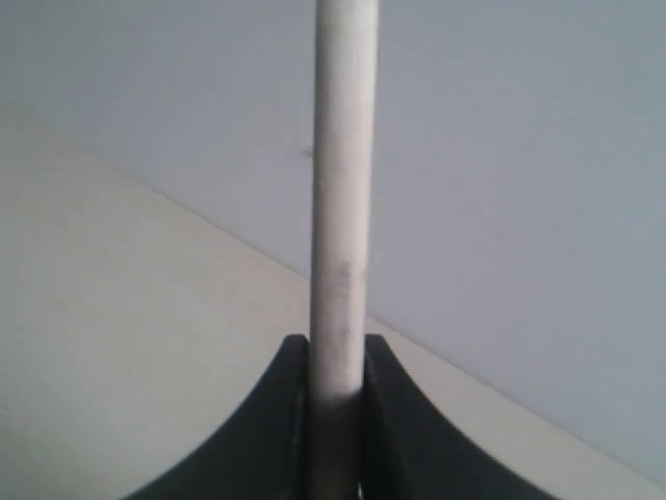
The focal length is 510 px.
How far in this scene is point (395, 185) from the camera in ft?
1.44

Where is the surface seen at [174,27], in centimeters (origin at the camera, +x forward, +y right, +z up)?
(51.9, -15.8, 20.3)

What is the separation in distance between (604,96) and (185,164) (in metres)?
0.40

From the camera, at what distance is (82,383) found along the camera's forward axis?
0.31 metres

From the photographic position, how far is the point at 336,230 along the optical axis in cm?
8.4

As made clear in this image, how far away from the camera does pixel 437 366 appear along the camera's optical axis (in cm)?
44.5

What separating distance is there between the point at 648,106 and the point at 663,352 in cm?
17.0

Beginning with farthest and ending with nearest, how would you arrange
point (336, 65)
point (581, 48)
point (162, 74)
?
point (162, 74) > point (581, 48) > point (336, 65)

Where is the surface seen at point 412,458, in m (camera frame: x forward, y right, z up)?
(0.071, 0.011, -0.031)

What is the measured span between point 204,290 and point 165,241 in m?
0.08

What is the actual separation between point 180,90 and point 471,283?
34.9 centimetres

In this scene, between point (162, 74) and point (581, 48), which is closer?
point (581, 48)

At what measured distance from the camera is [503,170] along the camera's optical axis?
388 millimetres

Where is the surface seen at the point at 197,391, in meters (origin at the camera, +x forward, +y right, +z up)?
(0.334, -0.087, -0.104)

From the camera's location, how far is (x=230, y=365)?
1.197 feet

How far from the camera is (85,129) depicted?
61.7cm

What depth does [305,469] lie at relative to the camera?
3.68 inches

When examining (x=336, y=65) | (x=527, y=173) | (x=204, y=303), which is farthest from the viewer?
(x=204, y=303)

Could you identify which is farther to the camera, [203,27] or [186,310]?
[203,27]

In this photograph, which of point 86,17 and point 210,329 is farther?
point 86,17

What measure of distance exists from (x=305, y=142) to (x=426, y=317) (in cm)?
19.2

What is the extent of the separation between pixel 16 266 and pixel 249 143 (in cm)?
22.5

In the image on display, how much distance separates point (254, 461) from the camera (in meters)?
0.07
